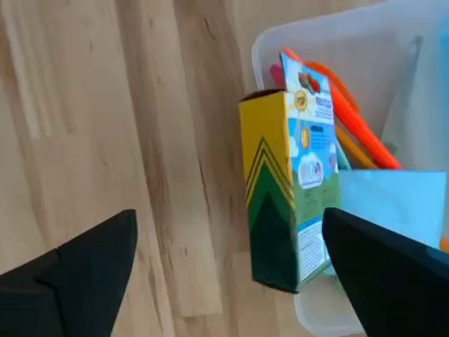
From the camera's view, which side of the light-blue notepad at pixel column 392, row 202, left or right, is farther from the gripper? right
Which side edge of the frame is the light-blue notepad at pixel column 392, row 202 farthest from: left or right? left
